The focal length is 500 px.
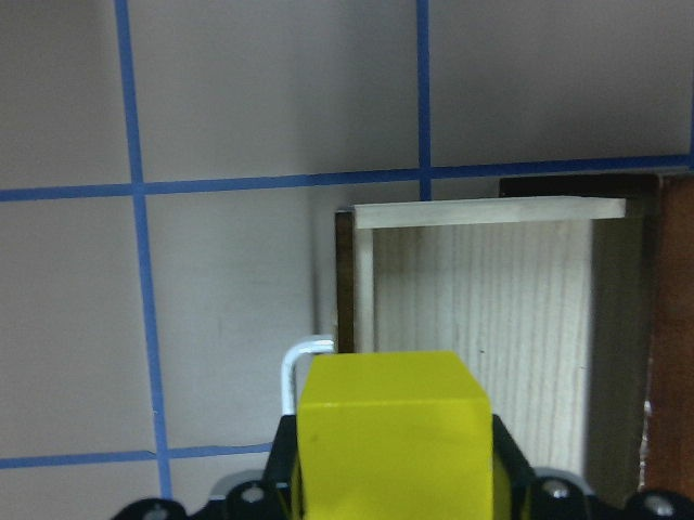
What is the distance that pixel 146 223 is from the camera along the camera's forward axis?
42.1 cm

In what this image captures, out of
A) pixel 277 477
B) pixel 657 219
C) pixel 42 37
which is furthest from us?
pixel 42 37

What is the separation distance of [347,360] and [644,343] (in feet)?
0.536

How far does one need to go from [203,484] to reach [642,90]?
522 mm

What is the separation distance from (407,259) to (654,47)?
0.309m

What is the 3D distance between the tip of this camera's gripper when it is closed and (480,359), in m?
0.181

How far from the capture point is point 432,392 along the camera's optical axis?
137mm

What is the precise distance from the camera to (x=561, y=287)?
31.9cm

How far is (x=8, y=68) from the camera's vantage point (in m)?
0.397

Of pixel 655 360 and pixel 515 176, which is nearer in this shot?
pixel 655 360

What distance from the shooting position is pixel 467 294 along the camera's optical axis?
0.319 metres

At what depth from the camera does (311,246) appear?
432mm

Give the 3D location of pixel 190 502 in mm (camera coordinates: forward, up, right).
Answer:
(461, -220, -146)

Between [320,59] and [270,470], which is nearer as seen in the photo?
[270,470]

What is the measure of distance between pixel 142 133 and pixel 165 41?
2.97 inches

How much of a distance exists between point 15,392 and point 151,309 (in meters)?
0.141

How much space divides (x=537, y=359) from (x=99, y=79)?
0.392 m

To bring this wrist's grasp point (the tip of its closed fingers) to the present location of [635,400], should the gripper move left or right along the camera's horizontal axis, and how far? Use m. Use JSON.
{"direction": "right", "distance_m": 0.130}

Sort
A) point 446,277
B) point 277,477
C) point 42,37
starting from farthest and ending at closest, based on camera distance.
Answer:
point 42,37 > point 446,277 > point 277,477

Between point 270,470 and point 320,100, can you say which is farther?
point 320,100

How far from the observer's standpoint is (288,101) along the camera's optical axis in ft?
1.359

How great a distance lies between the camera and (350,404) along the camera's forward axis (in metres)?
0.132

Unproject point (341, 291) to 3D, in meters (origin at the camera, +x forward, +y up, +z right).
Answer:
(0.245, -0.015, -0.004)

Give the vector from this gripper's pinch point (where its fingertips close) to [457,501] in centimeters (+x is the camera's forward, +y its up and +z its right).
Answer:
(-2.6, -0.7, 1.6)

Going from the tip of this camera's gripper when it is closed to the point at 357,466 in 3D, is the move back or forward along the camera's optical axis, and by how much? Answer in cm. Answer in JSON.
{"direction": "back", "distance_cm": 2.7}

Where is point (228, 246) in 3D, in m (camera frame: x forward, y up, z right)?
(0.428, 0.013, -0.103)

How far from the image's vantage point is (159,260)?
42.6cm
